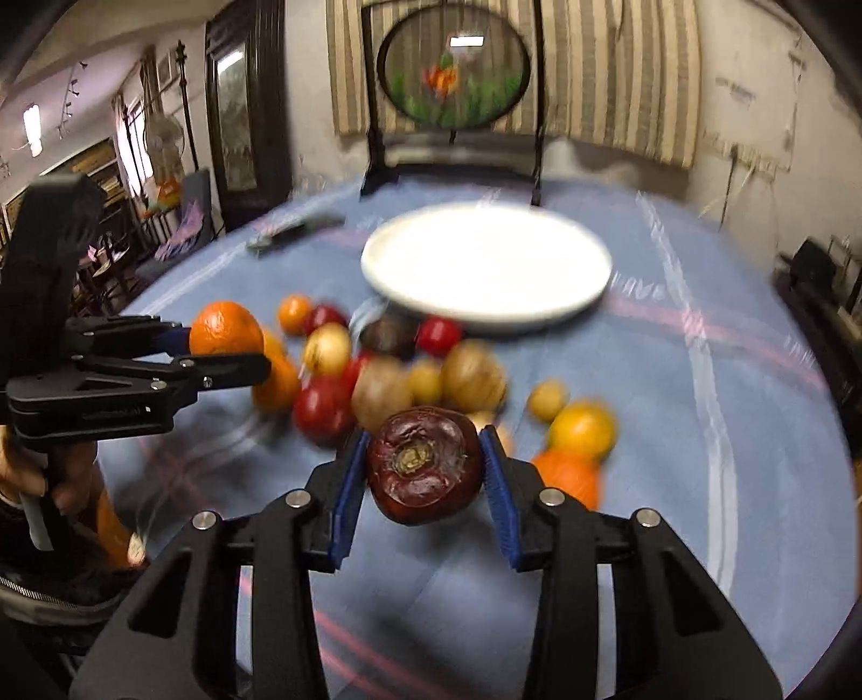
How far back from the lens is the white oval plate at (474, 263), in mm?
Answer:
350 mm
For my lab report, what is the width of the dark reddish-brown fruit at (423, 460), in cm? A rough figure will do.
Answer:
4 cm
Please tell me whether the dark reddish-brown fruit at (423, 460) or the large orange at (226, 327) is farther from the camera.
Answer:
the large orange
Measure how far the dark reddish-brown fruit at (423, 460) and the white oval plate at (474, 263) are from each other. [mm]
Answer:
288 mm
